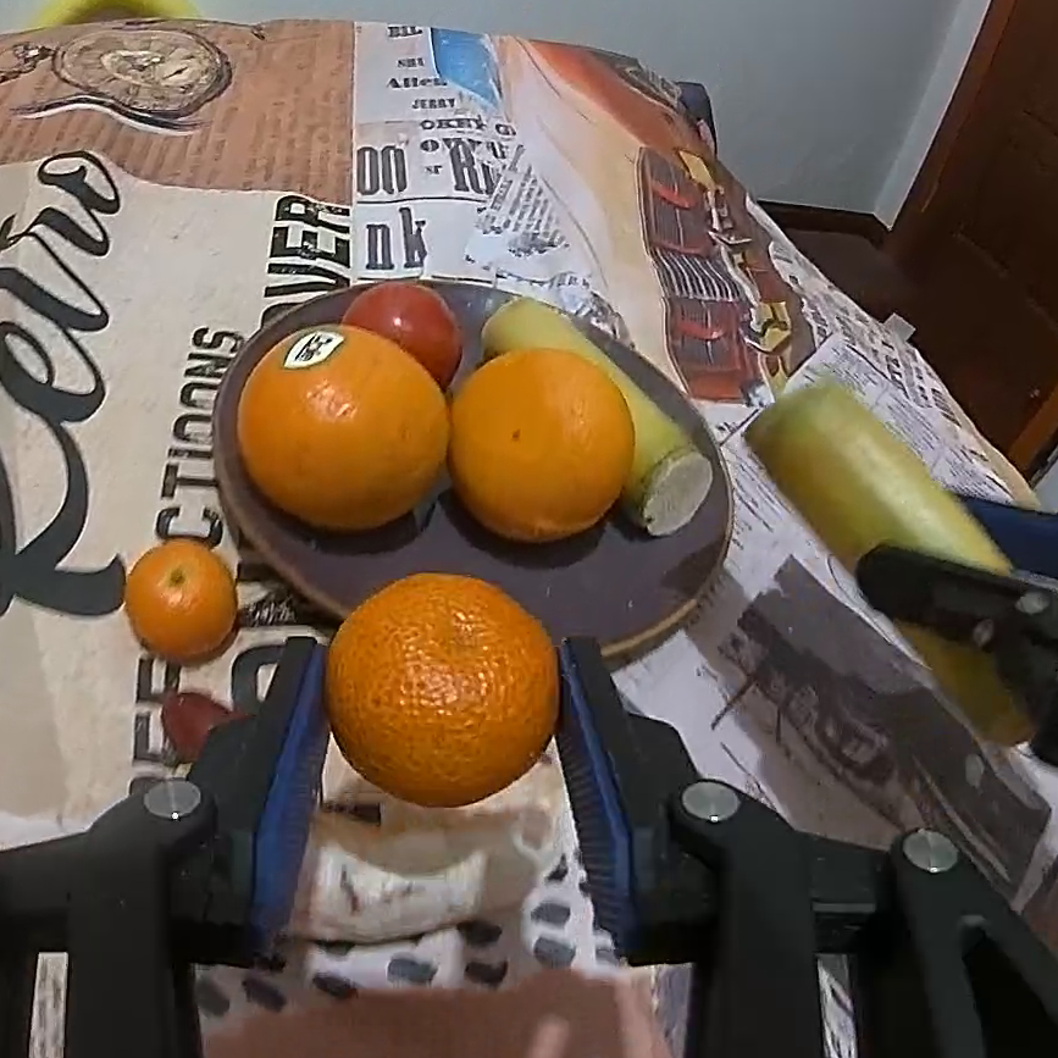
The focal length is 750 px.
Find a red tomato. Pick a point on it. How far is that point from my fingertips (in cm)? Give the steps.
Where the fingertips would meet: at (444, 662), depth ≈ 13.1 cm
Red tomato: at (399, 310), depth ≈ 27.4 cm
Ahead = object depth - fingertip depth = 27.4 - 13.1 = 14.3 cm
Right of the fingertips ≈ -1.7 cm
Down from the fingertips ≈ -9.2 cm
Total distance = sqrt(ahead^2 + right^2 + down^2) = sqrt(14.3^2 + (-1.7)^2 + (-9.2)^2) = 17.1 cm
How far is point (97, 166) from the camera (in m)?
0.353
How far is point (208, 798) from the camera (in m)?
0.076
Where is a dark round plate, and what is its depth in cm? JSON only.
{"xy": [616, 586], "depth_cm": 25.0}
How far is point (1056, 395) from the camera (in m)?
0.997
